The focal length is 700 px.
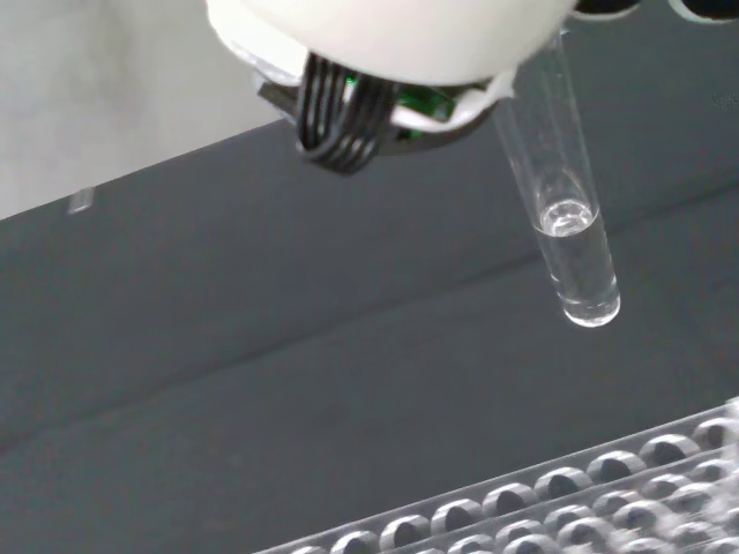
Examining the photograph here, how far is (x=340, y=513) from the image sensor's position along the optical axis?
0.405m

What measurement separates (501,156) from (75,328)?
0.386 metres

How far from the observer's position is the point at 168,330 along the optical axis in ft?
1.839

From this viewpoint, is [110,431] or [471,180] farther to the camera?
[471,180]

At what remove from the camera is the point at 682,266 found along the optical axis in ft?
1.524

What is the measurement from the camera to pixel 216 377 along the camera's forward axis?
1.669 ft

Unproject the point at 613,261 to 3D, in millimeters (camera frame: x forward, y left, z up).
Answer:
(483, -164, 11)

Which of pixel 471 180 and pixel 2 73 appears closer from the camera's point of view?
pixel 471 180

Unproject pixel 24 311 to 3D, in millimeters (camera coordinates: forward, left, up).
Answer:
(633, 309, -29)

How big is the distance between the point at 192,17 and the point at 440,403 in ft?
1.692

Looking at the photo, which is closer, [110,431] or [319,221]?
[110,431]

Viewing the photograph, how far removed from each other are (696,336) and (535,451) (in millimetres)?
122

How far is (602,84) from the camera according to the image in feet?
2.083

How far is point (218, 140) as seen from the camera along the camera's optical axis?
0.796 meters

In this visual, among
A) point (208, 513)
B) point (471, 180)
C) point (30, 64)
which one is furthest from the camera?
point (30, 64)

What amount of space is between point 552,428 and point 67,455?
1.082 feet

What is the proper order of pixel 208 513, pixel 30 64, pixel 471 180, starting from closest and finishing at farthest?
pixel 208 513 < pixel 471 180 < pixel 30 64

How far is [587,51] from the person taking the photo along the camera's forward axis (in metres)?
0.680

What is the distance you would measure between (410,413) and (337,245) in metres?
0.185

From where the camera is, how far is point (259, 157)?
70.9 centimetres

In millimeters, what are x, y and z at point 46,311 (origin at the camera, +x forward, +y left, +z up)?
(624, 286, -29)

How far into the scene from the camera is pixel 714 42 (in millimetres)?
634

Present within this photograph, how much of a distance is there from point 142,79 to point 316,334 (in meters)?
0.412
